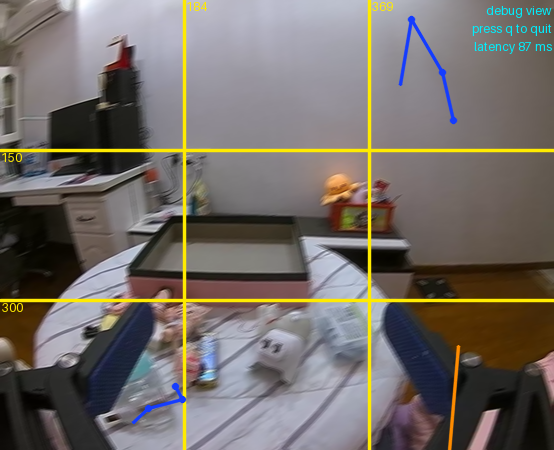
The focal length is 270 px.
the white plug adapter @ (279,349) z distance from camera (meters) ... 0.26
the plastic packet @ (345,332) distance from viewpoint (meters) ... 0.31
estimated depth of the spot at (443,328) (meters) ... 1.24
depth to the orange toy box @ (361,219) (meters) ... 1.43
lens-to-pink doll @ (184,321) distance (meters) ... 0.33
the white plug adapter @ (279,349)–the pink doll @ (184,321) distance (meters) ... 0.14
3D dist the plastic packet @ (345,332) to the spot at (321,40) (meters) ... 1.55
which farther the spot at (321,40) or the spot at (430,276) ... spot at (430,276)
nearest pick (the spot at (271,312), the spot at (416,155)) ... spot at (271,312)
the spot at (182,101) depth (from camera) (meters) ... 1.45
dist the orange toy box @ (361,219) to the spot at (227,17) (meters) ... 1.41
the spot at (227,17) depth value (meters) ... 1.25
